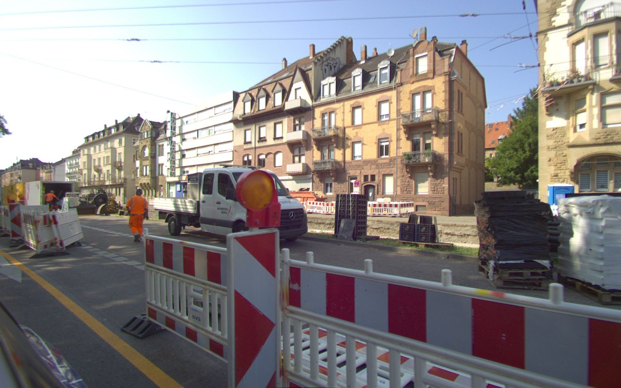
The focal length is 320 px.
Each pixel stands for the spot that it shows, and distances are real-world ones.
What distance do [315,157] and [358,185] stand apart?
7.80 m

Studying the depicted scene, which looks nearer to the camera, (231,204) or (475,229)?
(231,204)

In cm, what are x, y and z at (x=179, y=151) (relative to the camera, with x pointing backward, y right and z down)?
(-5493, -2140, -693)

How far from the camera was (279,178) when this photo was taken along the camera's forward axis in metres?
10.4

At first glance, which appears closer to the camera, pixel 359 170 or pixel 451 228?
pixel 451 228

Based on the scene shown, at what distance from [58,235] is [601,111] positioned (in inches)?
1083

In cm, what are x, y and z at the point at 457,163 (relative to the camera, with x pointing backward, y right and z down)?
(-2638, 1242, -237)

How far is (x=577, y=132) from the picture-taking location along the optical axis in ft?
67.2

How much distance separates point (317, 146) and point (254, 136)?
36.4 ft

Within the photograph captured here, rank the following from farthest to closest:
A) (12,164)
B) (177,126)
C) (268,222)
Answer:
(177,126), (12,164), (268,222)

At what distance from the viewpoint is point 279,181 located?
10142mm

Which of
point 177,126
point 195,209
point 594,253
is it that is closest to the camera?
point 594,253

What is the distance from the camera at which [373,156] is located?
3095cm

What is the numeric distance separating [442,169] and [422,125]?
4.10 m

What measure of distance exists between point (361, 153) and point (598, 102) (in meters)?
17.4

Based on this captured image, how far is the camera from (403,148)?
28.8m

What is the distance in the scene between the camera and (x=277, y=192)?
9.59 metres

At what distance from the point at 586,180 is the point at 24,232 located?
2905 cm

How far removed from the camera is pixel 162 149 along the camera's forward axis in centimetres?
6004

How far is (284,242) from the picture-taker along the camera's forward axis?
9.71 metres

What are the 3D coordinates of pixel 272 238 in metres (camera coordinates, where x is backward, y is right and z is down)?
(-8.28, -0.86, 1.12)

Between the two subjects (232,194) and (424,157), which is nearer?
(232,194)

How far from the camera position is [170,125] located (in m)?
54.9
